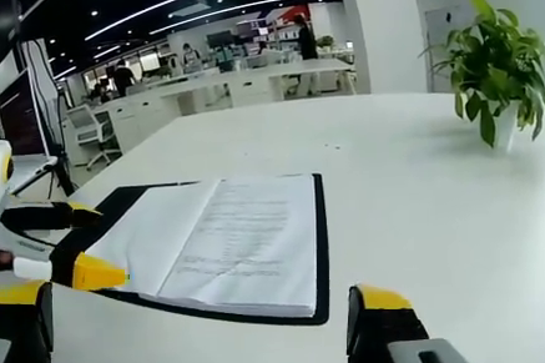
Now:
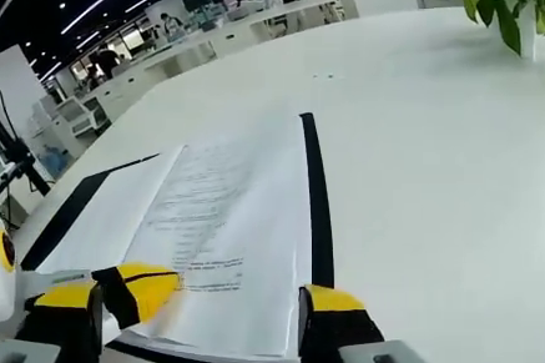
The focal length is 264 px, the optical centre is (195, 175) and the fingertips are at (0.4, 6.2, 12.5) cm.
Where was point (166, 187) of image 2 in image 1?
[211, 207]
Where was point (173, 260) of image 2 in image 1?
[223, 253]
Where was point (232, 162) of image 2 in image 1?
[263, 198]
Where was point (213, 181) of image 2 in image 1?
[249, 208]
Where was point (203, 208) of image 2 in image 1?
[243, 224]
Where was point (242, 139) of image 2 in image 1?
[269, 184]
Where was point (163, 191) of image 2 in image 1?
[209, 210]
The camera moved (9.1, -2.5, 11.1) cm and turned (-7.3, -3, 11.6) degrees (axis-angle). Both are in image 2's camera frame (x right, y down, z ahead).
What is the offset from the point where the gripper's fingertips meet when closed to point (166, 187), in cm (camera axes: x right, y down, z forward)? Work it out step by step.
In image 1: (211, 207)
Lens distortion: small
With the camera's turn undone = (211, 207) rotated by (7.3, 3, -11.6) degrees = (227, 168)
Shift in x = 227 − 166 = 61 px
Pixels from centre = 227 − 195 = 32 px
Depth = (focal length × move right − pixels from centre × move ahead) ÷ shift = (264 × 9.1 − 32 × 11.1) ÷ 61 = (2402.4 − 355.2) ÷ 61 = 2047.2 ÷ 61 = 33.6 cm
Right of the camera = (x − centre x) × depth ÷ focal length = (166 − 195) × 33.6 ÷ 264 = -3.7 cm
Down from the camera = (y − centre y) × depth ÷ focal length = (187 − 175) × 33.6 ÷ 264 = 1.5 cm
Offset = (right, down, depth) − fingertips = (-3.7, 1.5, 33.6) − (0.4, 6.2, 12.5) = (-4.1, -4.7, 21.1) cm
Would the fingertips close on that exact spot? no
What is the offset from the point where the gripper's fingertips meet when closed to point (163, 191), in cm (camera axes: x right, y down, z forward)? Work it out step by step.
In image 1: (209, 210)
Lens distortion: small
With the camera's turn undone = (209, 210) rotated by (7.3, 3, -11.6) degrees = (226, 172)
Shift in x = 226 − 163 = 63 px
Pixels from centre = 226 − 195 = 31 px
Depth = (focal length × move right − pixels from centre × move ahead) ÷ shift = (264 × 9.1 − 31 × 11.1) ÷ 63 = (2402.4 − 344.1) ÷ 63 = 2058.3 ÷ 63 = 32.7 cm
Right of the camera = (x − centre x) × depth ÷ focal length = (163 − 195) × 32.7 ÷ 264 = -4.0 cm
Down from the camera = (y − centre y) × depth ÷ focal length = (191 − 175) × 32.7 ÷ 264 = 2.0 cm
Offset = (right, down, depth) − fingertips = (-4.0, 2.0, 32.7) − (0.4, 6.2, 12.5) = (-4.4, -4.2, 20.2) cm
Would the fingertips close on that exact spot? no
